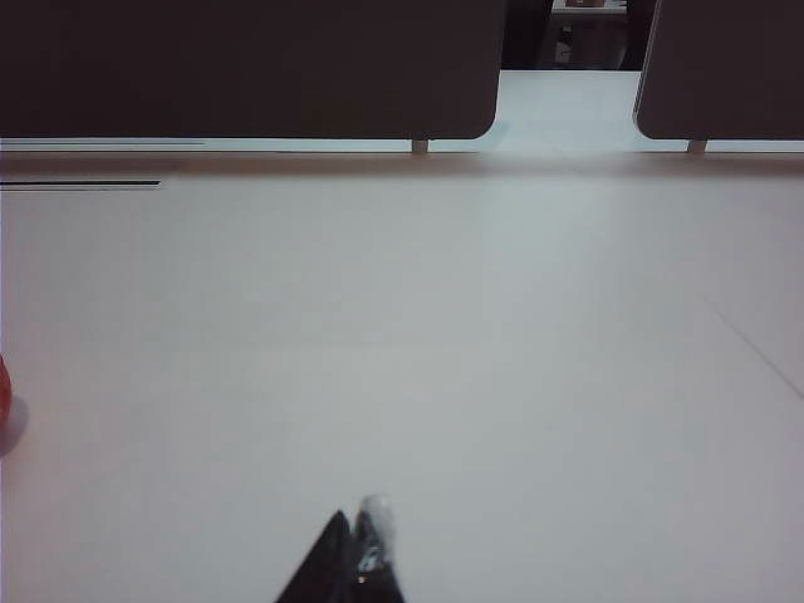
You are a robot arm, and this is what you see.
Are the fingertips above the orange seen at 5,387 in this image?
No.

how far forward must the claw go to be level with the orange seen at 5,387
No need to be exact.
Approx. 18 cm.

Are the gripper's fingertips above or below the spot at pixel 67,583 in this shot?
Above.

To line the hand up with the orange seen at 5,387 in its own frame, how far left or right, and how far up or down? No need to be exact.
Left by 22 cm, then down by 13 cm.

